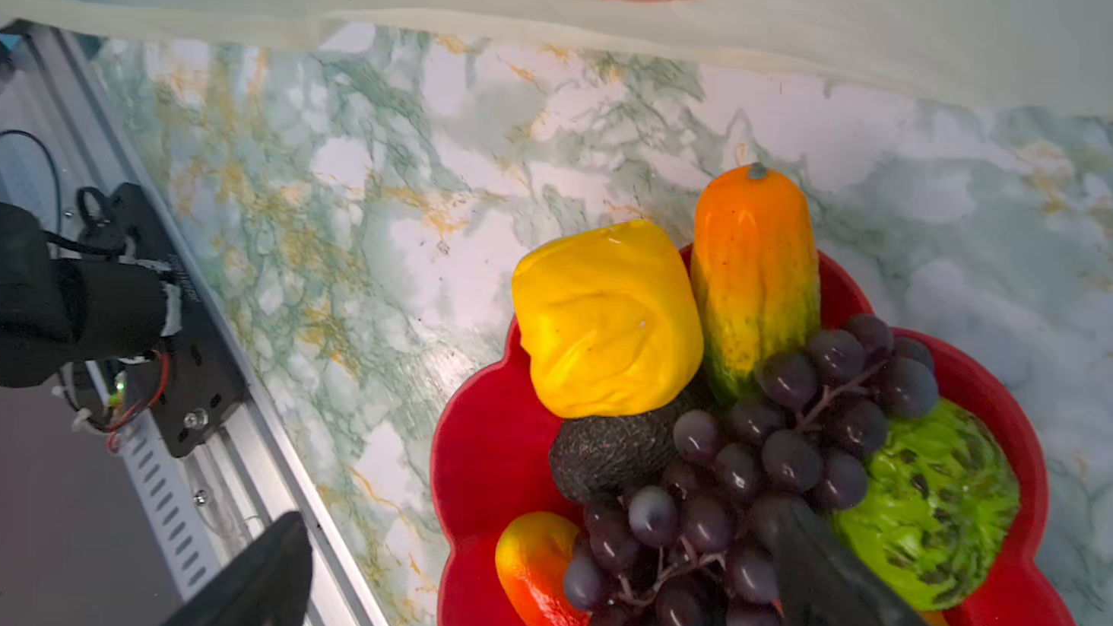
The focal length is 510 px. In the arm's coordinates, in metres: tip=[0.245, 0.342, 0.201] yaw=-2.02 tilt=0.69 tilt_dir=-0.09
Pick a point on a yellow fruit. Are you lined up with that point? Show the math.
Yellow fruit: at (608, 316)
Spot straight below the gripper: (620, 421)
Error right in the picture ≈ 0.005 m (measured in the arm's xy plane; from this camera angle, the point appears left of the landing spot)
Error up in the picture ≈ 0.041 m
Picture right, in the arm's axes = (cos(yaw), sin(yaw)) = (cos(-2.02), sin(-2.02)) = (-0.434, -0.901)
Picture up, in the arm's axes = (-sin(yaw), cos(yaw)) = (0.901, -0.434)
Move = error right × picture right + error up × picture up = 0.005 × (-0.434, -0.901) + 0.041 × (0.901, -0.434) = (0.035, -0.022) m
Target = tip + move = (0.245, 0.342) + (0.035, -0.022) = (0.280, 0.320) m
Length of the move = √(0.035² + (-0.022)²) = 0.041 m
Lined up (within 0.02 m)? 0.041 ≥ 0.02, so no
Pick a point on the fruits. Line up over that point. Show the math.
Fruits: at (718, 434)
Spot straight below the gripper: (620, 421)
Error right in the picture ≈ 0.039 m
Error up in the picture ≈ 0.001 m
Picture right, in the arm's axes = (cos(yaw), sin(yaw)) = (cos(-2.02), sin(-2.02)) = (-0.434, -0.901)
Picture up, in the arm's axes = (-sin(yaw), cos(yaw)) = (0.901, -0.434)
Move = error right × picture right + error up × picture up = 0.039 × (-0.434, -0.901) + 0.001 × (0.901, -0.434) = (-0.016, -0.036) m
Target = tip + move = (0.245, 0.342) + (-0.016, -0.036) = (0.229, 0.306) m
Length of the move = √((-0.016)² + (-0.036)²) = 0.039 m
Lined up to begin with (within 0.02 m)? 0.039 ≥ 0.02, so no
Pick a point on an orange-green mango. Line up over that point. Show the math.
Orange-green mango: at (753, 276)
Spot straight below the gripper: (620, 421)
Error right in the picture ≈ 0.053 m
Error up in the picture ≈ 0.053 m
Picture right, in the arm's axes = (cos(yaw), sin(yaw)) = (cos(-2.02), sin(-2.02)) = (-0.434, -0.901)
Picture up, in the arm's axes = (-sin(yaw), cos(yaw)) = (0.901, -0.434)
Move = error right × picture right + error up × picture up = 0.053 × (-0.434, -0.901) + 0.053 × (0.901, -0.434) = (0.025, -0.071) m
Target = tip + move = (0.245, 0.342) + (0.025, -0.071) = (0.270, 0.271) m
Length of the move = √(0.025² + (-0.071)²) = 0.075 m
Lined up to begin with (within 0.02 m)? 0.075 ≥ 0.02, so no
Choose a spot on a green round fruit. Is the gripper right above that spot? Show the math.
Green round fruit: at (931, 504)
Spot straight below the gripper: (620, 421)
Error right in the picture ≈ 0.104 m
Error up in the picture ≈ -0.017 m
Picture right, in the arm's axes = (cos(yaw), sin(yaw)) = (cos(-2.02), sin(-2.02)) = (-0.434, -0.901)
Picture up, in the arm's axes = (-sin(yaw), cos(yaw)) = (0.901, -0.434)
Move = error right × picture right + error up × picture up = 0.104 × (-0.434, -0.901) + (-0.017) × (0.901, -0.434) = (-0.060, -0.086) m
Target = tip + move = (0.245, 0.342) + (-0.060, -0.086) = (0.185, 0.256) m
Length of the move = √((-0.060)² + (-0.086)²) = 0.105 m
Lined up (within 0.02 m)? 0.105 ≥ 0.02, so no
